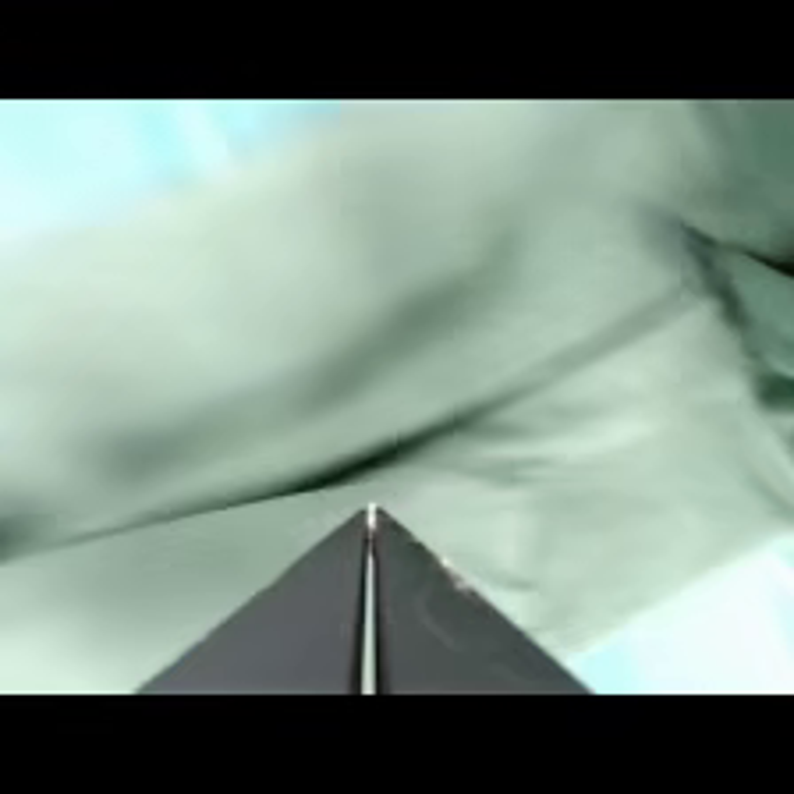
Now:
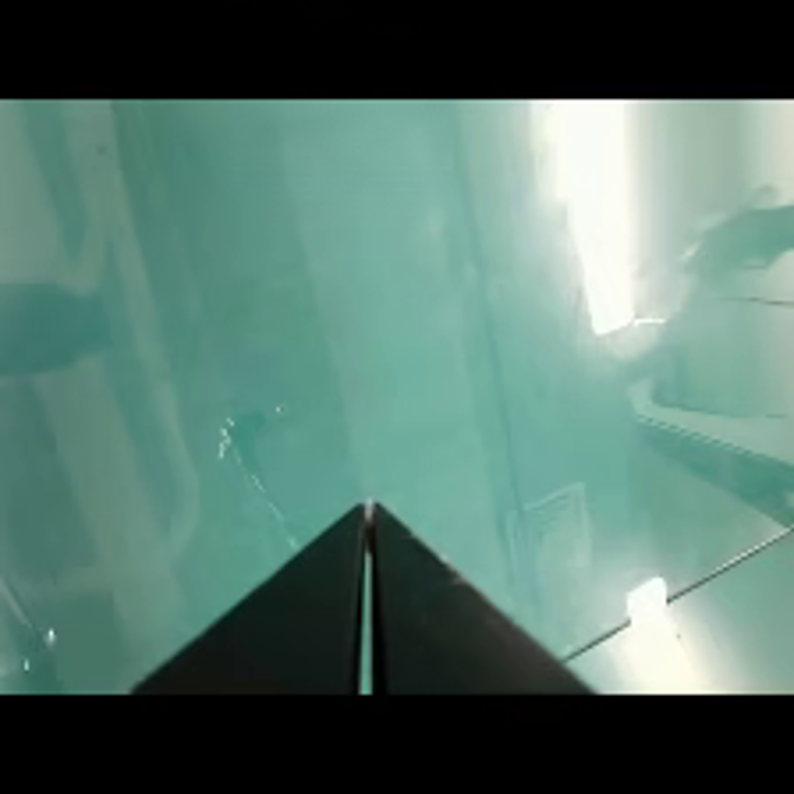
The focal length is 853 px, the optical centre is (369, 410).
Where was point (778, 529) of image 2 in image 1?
out of view
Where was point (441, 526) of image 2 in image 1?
out of view
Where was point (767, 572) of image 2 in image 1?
out of view
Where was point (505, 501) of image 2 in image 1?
out of view
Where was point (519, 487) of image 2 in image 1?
out of view
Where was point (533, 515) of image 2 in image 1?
out of view
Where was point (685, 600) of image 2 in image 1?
out of view
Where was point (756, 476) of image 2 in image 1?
out of view
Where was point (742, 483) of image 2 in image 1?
out of view
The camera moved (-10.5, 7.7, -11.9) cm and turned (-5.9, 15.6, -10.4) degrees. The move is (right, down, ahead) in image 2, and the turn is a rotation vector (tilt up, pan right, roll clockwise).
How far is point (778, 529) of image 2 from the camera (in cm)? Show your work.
Match in image 1: out of view, so can't triangulate
Depth by eye ≈ 56.8 cm
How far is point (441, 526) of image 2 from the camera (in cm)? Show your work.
Match in image 1: out of view, so can't triangulate
Depth by eye ≈ 44.5 cm
